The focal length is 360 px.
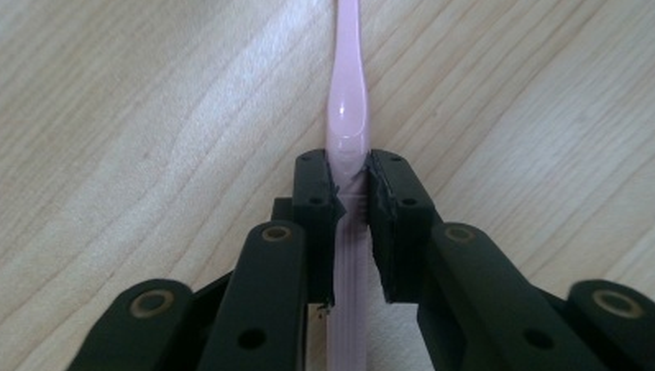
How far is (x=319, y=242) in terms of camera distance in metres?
0.080

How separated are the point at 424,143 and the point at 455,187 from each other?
1.8 cm

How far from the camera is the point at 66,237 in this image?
11.0 cm

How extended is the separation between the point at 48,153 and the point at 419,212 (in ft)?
0.359

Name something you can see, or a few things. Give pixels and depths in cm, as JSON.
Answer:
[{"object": "slim pink plastic toothbrush", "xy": [348, 112], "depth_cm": 9.5}, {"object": "light wooden table", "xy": [125, 112], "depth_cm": 10.7}]

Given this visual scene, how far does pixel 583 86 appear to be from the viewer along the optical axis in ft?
0.392

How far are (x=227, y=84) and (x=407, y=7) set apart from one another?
0.201 feet

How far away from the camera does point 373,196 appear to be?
9.2 cm

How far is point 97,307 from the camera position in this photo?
0.370ft

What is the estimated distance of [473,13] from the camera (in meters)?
0.114

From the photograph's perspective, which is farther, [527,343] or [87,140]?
[87,140]

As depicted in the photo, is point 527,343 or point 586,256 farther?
point 586,256

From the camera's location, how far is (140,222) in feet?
0.365

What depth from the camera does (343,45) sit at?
0.109 metres

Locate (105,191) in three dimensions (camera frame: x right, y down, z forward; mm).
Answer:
(-69, 2, 109)

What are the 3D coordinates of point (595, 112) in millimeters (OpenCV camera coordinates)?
(91, -25, 121)

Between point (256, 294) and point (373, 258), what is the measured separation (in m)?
0.049

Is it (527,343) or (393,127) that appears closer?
(527,343)
